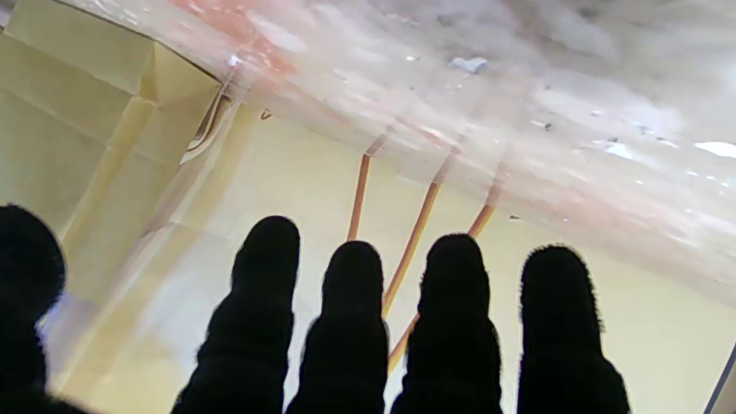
pixel <154, 49> compared to pixel <195, 198>, nearer: pixel <154, 49>
pixel <87, 76> camera distance (metres): 0.461
distance camera to pixel <80, 19> (metres): 0.466
pixel <199, 78> depth (from camera) (metres): 0.516
pixel <428, 109> depth value (metres): 0.242
distance between pixel <87, 76> and pixel <80, 19> (metres): 0.057
measured distance pixel <199, 78> to pixel <428, 109> (metres): 0.353
